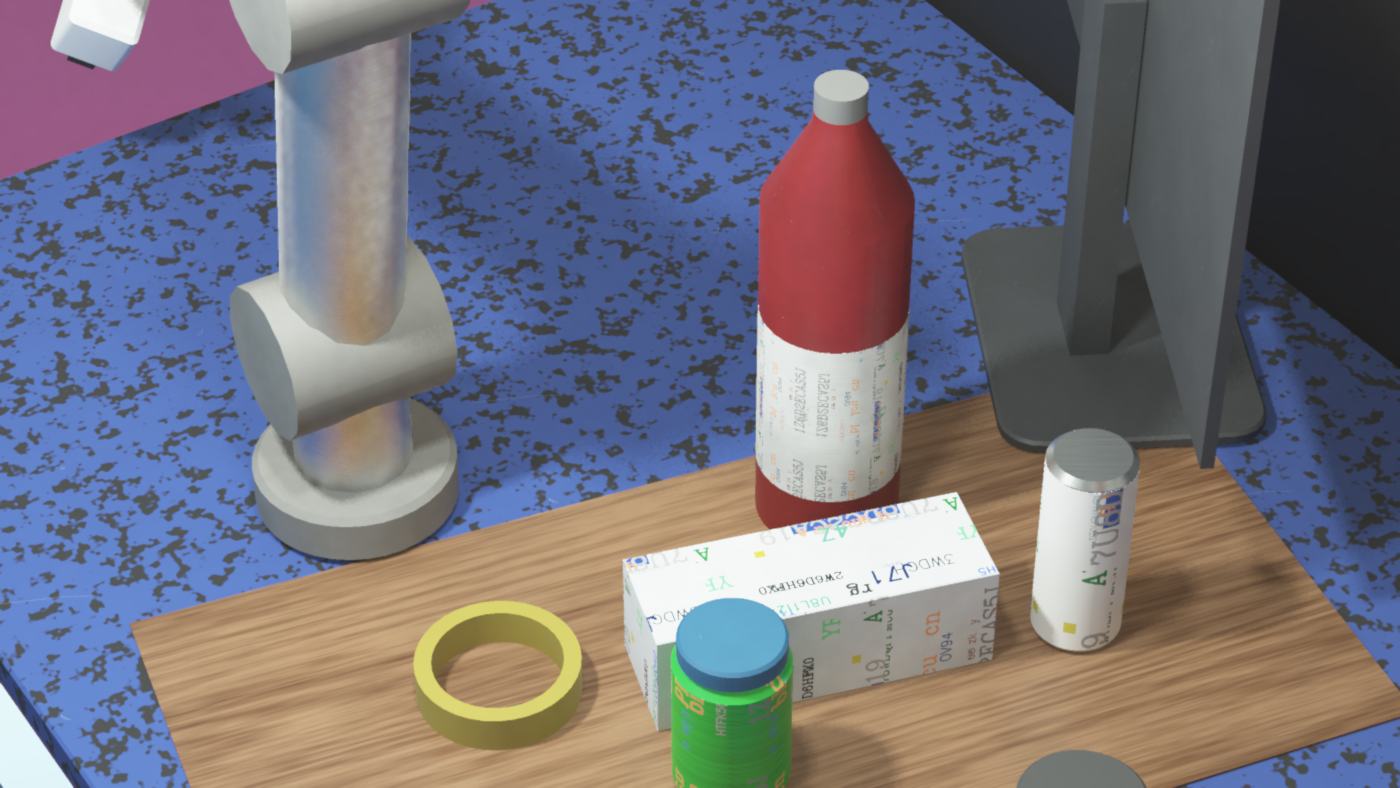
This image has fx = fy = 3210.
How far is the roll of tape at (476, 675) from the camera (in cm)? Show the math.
Real size ≈ 9.4 cm
Edges: (415, 675), (581, 675)
Size in the image = 581 - 415 = 166 px
Distance from the camera = focal length * real size / size in the image = 3210 * 9.4 / 166 = 181.8 cm
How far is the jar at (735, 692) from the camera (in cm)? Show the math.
Real size ≈ 6.5 cm
Edges: (671, 692), (792, 692)
Size in the image = 792 - 671 = 121 px
Distance from the camera = focal length * real size / size in the image = 3210 * 6.5 / 121 = 172.4 cm
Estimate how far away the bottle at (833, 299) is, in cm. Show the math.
Real size ≈ 8.7 cm
Edges: (758, 299), (909, 301)
Size in the image = sqrt((909 - 758)^2 + (301 - 299)^2) = 151 px
Distance from the camera = focal length * real size / size in the image = 3210 * 8.7 / 151 = 184.9 cm
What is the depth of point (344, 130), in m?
1.714
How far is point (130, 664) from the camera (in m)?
1.866
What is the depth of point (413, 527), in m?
1.925
